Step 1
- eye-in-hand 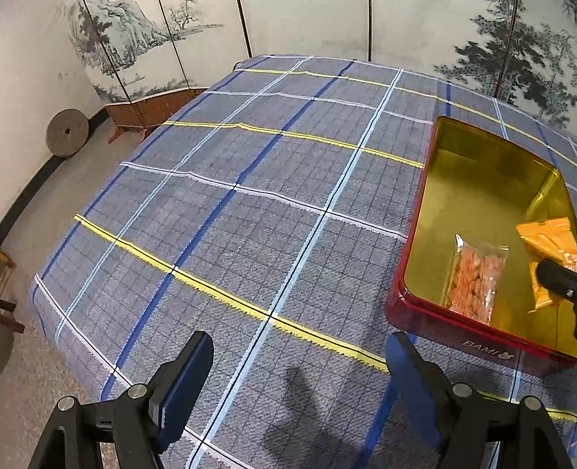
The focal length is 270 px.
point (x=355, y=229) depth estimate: 23.5 centimeters
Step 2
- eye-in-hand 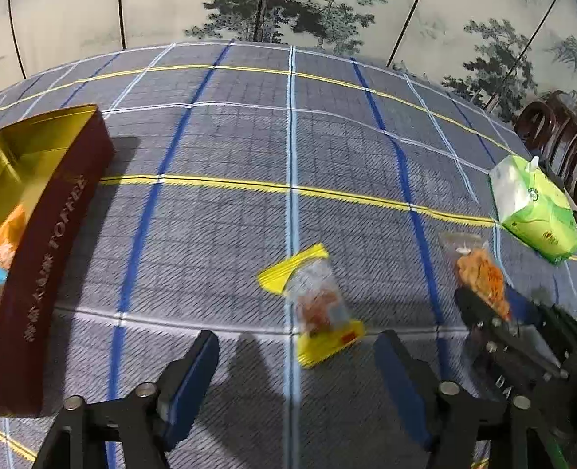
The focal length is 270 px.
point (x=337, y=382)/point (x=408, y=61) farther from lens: point (x=408, y=61)
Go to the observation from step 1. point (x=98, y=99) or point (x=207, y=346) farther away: point (x=98, y=99)
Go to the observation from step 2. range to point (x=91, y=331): 12.6 centimeters
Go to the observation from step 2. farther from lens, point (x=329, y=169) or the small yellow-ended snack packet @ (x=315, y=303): point (x=329, y=169)
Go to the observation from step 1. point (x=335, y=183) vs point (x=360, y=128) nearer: point (x=335, y=183)
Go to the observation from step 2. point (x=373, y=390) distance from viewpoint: 13.5 centimeters
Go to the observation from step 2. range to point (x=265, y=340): 14.4 centimeters
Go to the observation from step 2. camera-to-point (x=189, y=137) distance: 22.3 centimeters
